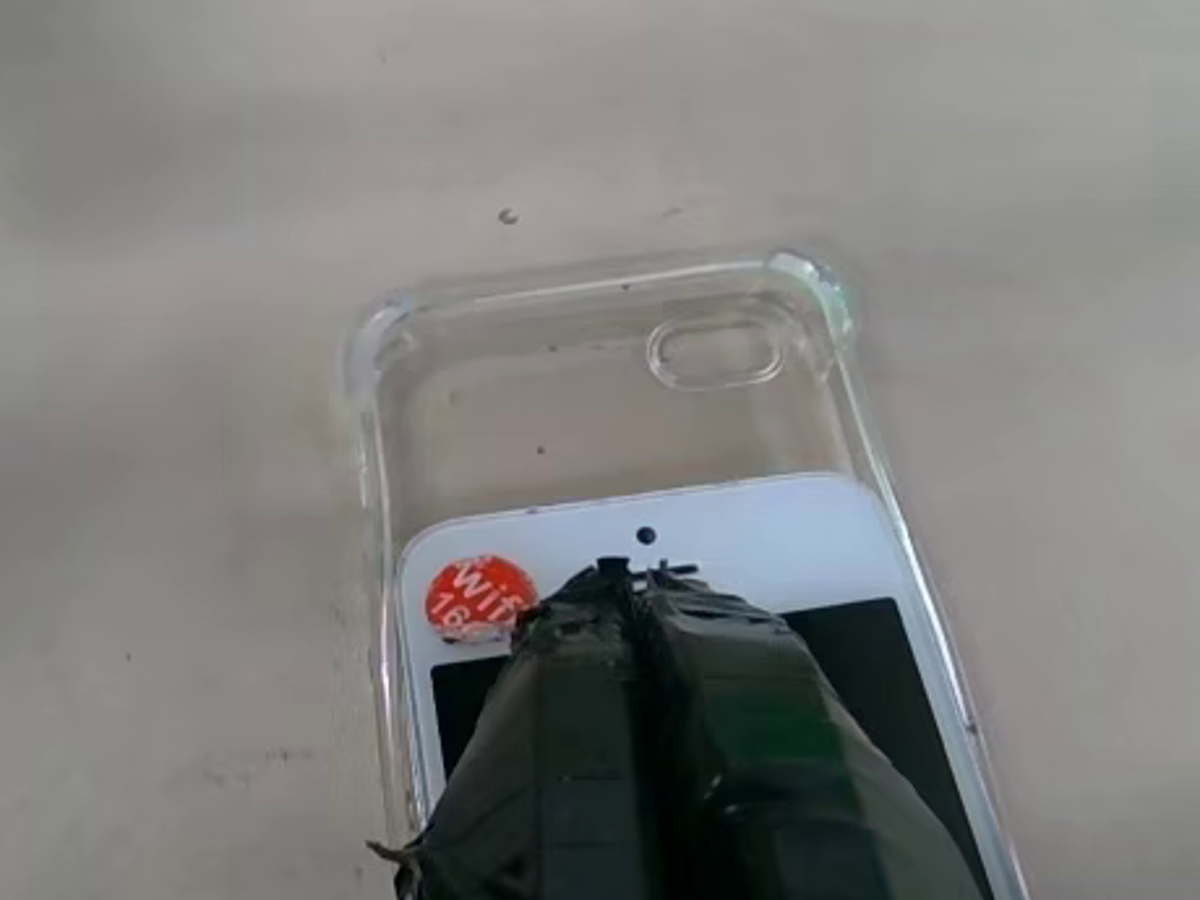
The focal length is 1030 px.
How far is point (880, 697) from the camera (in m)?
0.10
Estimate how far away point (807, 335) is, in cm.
11.9
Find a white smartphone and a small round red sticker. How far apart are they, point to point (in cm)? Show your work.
White smartphone: pixel (750, 541), depth ≈ 10.7 cm
Small round red sticker: pixel (478, 593), depth ≈ 10.1 cm
Offset in the image plane ≈ 2.8 cm
Depth offset = 10.7 - 10.1 = 0.6 cm
Total distance = sqrt(offset in the image plane^2 + depth offset^2) = sqrt(2.8^2 + 0.6^2) = 2.9 cm
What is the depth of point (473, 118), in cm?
12.5
